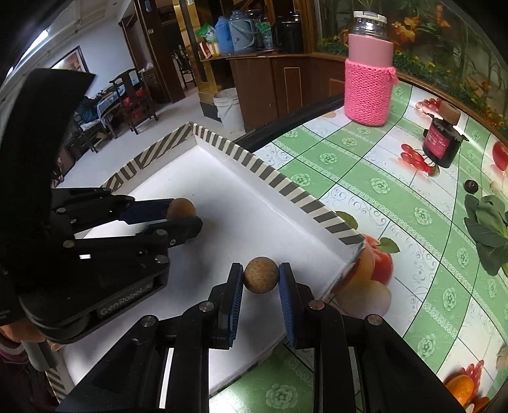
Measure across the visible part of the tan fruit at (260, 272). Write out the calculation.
Actual size ≈ 2.2 cm
Opposite edges: (260, 256), (260, 293)
Size in pixels = 293 - 256 = 37 px
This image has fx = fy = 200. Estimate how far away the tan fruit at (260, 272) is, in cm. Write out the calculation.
Distance from the camera = focal length * actual size / size in pixels = 200 * 2.2 / 37 = 11.9 cm
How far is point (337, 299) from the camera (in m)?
0.125
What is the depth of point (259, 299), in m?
0.127
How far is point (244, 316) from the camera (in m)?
0.122
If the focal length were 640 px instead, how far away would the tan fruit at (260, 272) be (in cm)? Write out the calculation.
Distance from the camera = focal length * actual size / size in pixels = 640 * 2.2 / 37 = 38.1 cm
